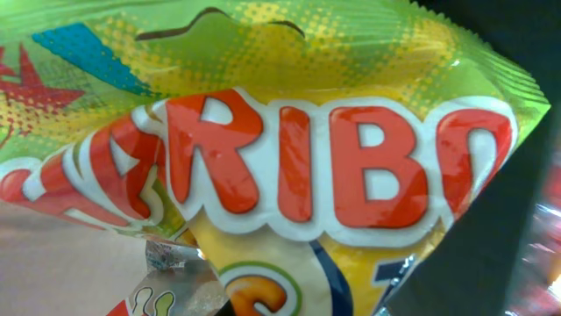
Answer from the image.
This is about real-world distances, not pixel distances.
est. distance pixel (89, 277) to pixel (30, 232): 1.4 inches
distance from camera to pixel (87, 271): 5.6 inches
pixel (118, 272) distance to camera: 5.8 inches
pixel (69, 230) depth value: 5.3 inches
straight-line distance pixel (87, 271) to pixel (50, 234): 1.0 inches
